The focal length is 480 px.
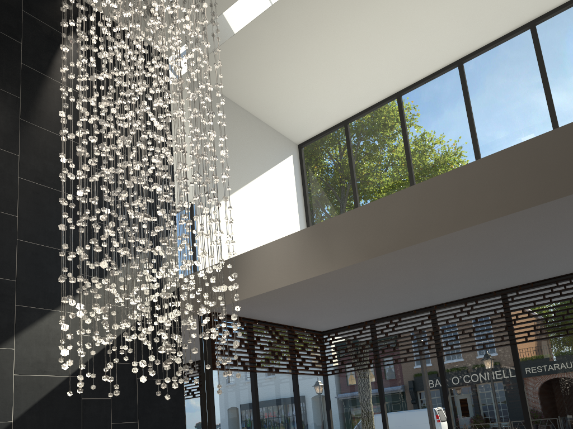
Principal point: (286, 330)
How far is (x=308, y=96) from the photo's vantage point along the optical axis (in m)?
6.71

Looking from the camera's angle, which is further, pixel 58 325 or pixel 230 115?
pixel 230 115

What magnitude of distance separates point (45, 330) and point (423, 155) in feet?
16.9

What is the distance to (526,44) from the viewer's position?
5.79m

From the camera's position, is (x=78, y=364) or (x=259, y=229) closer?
(x=78, y=364)

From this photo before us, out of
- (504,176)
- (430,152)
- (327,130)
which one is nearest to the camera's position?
(504,176)

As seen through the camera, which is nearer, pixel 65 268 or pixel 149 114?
pixel 65 268

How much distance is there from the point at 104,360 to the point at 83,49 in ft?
8.13

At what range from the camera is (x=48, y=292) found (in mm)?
4064

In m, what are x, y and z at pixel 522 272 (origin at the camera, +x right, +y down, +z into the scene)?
(2.45, -0.59, 4.99)

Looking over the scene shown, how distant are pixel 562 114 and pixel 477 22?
4.91 ft

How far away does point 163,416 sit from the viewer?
4732 mm

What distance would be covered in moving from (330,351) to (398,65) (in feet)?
12.8

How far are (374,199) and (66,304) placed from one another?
14.7 ft

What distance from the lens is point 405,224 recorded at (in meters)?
3.97

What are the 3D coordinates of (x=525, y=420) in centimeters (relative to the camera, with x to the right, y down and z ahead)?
(265, 101, 534)

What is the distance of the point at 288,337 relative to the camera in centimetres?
641

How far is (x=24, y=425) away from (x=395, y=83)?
614 centimetres

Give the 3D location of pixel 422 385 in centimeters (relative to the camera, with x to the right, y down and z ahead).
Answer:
(173, 71, 614)

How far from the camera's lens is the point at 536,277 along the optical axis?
17.1 feet

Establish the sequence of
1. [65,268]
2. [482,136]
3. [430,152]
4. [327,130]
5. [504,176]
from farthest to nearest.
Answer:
[327,130], [430,152], [482,136], [504,176], [65,268]

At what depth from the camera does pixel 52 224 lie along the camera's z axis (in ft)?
13.8

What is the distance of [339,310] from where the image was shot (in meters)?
5.89
